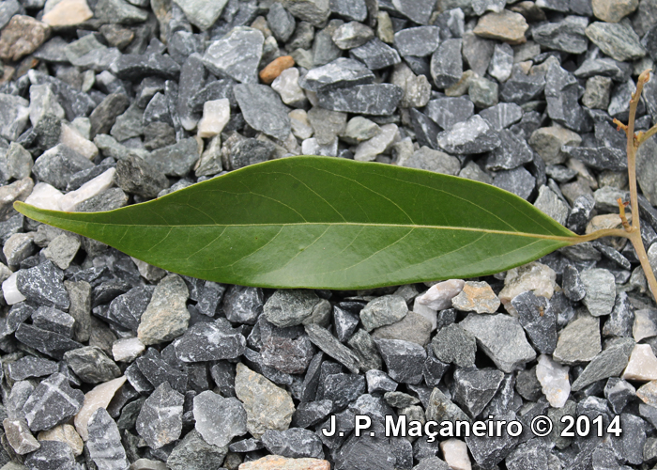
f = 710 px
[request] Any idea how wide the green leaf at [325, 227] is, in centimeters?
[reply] 3.0 centimeters
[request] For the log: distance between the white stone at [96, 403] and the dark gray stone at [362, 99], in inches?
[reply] 4.1 inches
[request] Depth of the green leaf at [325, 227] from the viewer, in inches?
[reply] 6.8 inches
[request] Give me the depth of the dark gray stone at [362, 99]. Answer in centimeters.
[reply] 19.5 centimeters
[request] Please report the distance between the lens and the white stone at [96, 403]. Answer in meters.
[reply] 0.173 meters
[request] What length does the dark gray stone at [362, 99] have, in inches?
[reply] 0.9 inches
